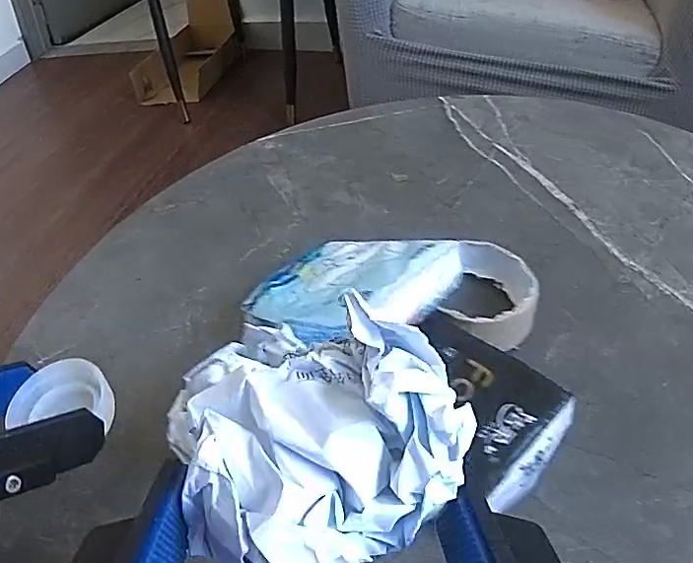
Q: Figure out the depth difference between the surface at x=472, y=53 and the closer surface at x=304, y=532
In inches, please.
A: 35.3 inches.
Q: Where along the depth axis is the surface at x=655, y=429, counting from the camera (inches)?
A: 7.7 inches.
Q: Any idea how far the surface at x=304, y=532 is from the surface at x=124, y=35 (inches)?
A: 93.2 inches.
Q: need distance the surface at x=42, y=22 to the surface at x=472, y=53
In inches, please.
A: 74.0 inches.
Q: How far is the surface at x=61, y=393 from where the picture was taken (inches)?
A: 7.5 inches.
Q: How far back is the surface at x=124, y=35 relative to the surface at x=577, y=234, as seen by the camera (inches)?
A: 70.8 inches.
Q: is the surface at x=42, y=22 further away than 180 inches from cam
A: No.
